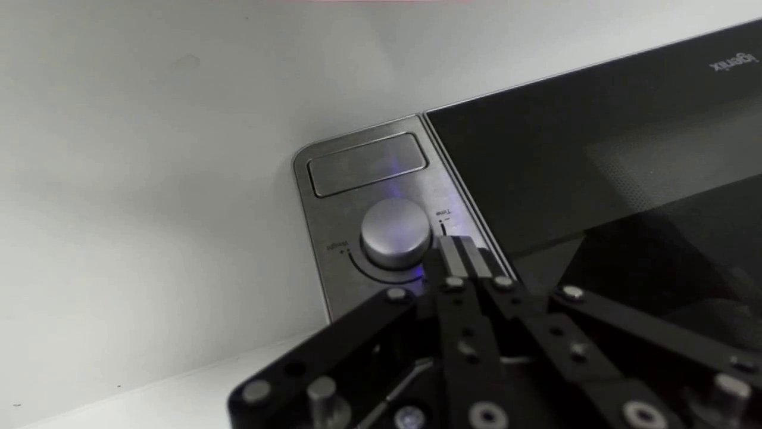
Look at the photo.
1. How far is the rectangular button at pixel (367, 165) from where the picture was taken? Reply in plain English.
Around 21.1 cm.
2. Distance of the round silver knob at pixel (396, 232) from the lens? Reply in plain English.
Approximately 17.4 cm.
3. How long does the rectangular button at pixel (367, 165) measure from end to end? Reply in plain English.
I'd guess 5.9 cm.
